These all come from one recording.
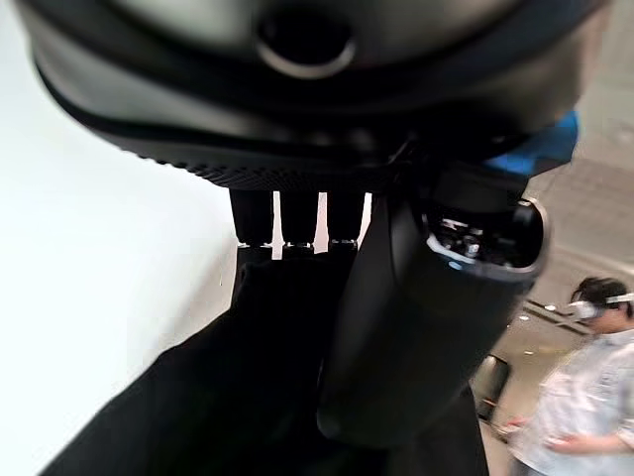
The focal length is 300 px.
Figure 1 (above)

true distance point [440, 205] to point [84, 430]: 12.8 cm
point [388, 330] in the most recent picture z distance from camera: 6.8 cm
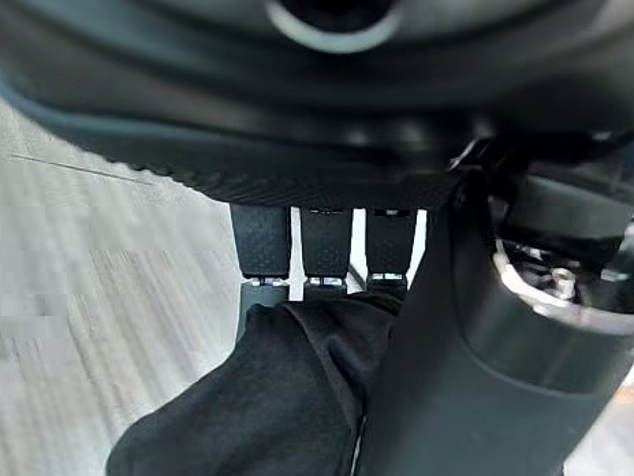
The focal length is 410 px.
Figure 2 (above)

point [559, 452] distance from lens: 6.1 cm
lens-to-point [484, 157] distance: 6.4 cm
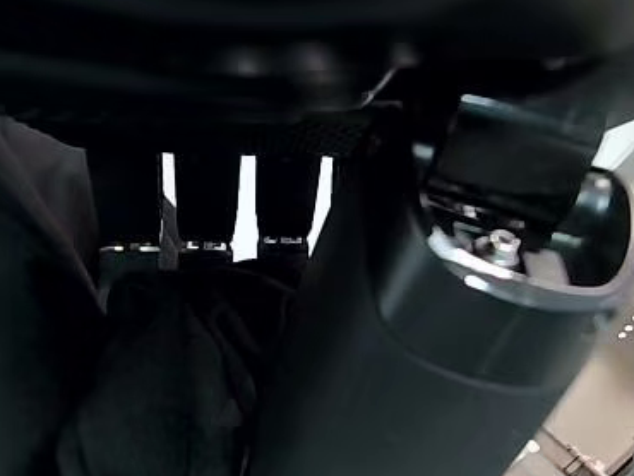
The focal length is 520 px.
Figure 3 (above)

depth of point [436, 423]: 6.9 cm
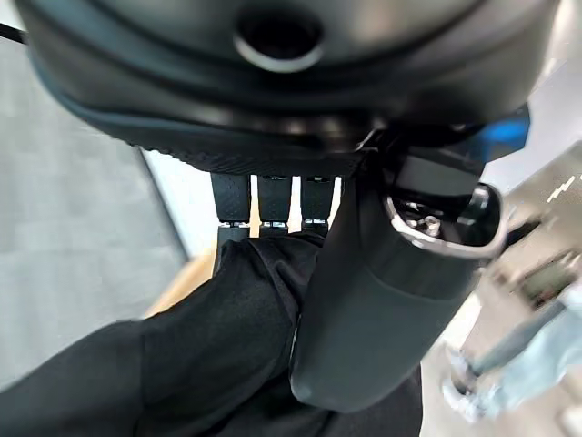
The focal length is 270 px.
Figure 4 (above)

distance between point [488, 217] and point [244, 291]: 7.3 cm
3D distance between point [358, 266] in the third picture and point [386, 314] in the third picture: 0.7 cm
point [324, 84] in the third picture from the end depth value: 5.1 cm
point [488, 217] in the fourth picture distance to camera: 6.1 cm
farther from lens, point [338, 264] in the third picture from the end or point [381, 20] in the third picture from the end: point [338, 264] in the third picture from the end
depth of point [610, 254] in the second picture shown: 5.7 cm
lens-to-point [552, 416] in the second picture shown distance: 5.6 cm
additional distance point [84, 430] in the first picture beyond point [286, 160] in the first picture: 3.6 cm
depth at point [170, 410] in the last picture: 7.4 cm
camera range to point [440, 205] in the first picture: 6.1 cm
